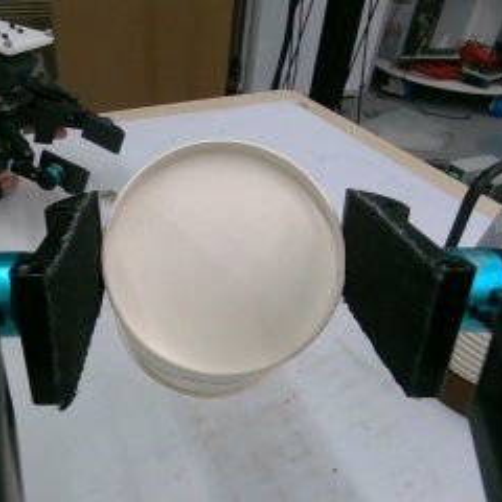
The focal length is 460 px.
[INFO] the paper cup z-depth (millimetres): 103
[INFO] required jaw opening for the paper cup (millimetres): 55
